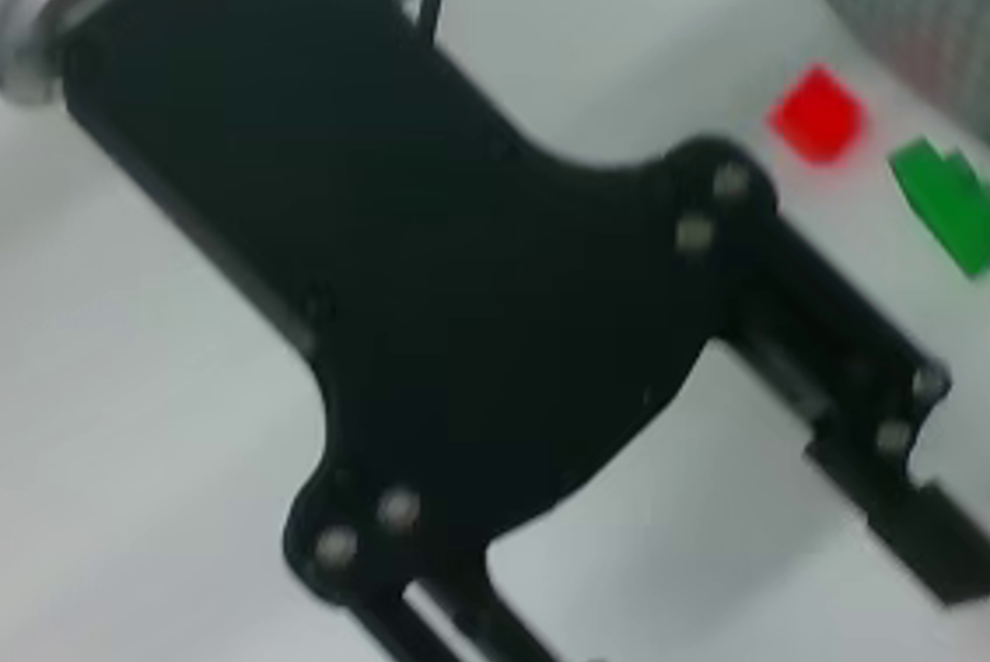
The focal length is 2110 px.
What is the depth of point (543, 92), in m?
0.567
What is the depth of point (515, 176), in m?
0.288
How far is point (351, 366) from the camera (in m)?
0.285
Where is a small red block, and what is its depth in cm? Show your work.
Position in the image: (820, 117)
Edges: (790, 91), (849, 150)
Apparent size = √((849 − 790)² + (150 − 91)²) = 83 px
Physical size ≈ 1.9 cm
Distance = focal length × physical size ÷ apparent size = 2110 × 1.9 ÷ 83 = 48.3 cm
